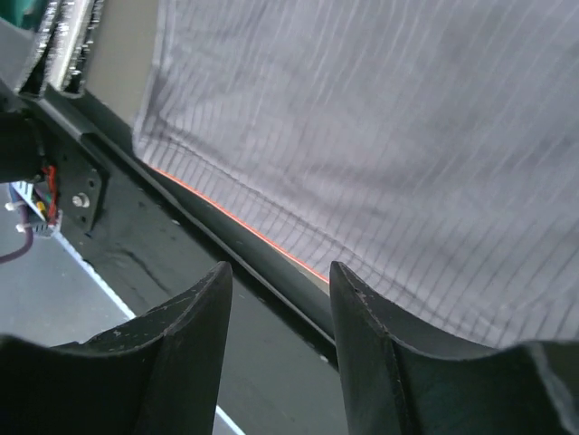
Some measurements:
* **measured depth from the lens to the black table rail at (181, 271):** 0.28 m
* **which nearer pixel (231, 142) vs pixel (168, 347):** pixel (168, 347)
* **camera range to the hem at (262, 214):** 0.23 m
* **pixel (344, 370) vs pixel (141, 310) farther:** pixel (141, 310)
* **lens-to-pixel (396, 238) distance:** 0.19 m
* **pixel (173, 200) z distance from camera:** 0.28 m
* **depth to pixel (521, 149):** 0.16 m
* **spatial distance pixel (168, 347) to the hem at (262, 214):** 0.17 m
